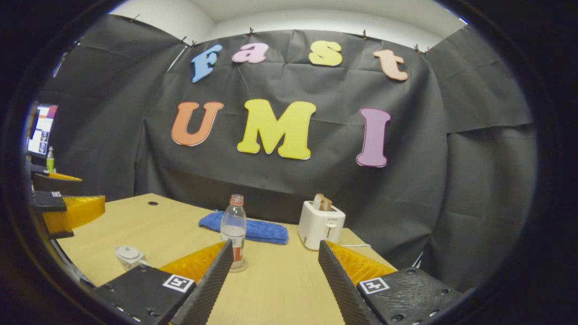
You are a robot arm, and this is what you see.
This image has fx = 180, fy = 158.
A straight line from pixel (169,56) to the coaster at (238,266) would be 1.63m long.
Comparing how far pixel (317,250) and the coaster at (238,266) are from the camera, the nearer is the coaster at (238,266).
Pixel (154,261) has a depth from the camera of 0.25m.
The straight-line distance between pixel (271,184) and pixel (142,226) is 0.59m.
